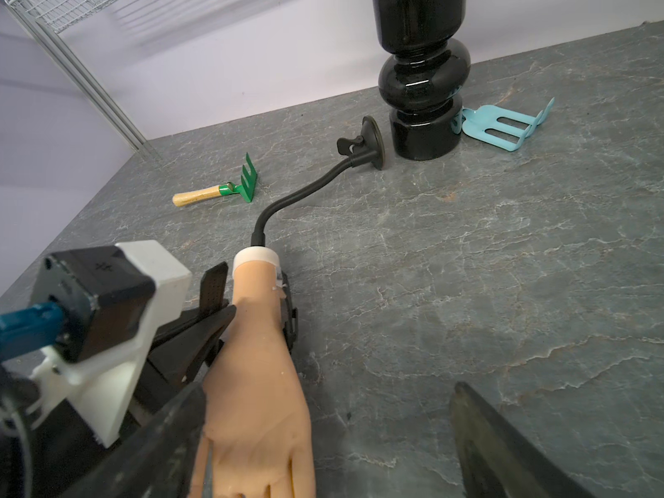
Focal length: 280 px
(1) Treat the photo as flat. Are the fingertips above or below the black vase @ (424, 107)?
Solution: The fingertips appear below the black vase @ (424, 107) in the photo.
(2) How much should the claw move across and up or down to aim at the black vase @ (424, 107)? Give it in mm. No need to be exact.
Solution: 112 millimetres right and 74 millimetres up should do it.
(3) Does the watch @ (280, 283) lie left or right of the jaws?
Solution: Confirmed: left.
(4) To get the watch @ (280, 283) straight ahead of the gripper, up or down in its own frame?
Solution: In the gripper's frame, pointing straight at the watch @ (280, 283) requires the gripper to move down.
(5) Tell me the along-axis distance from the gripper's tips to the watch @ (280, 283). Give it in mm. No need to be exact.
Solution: That'd be 165 millimetres.
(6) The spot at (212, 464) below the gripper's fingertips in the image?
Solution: Yes.
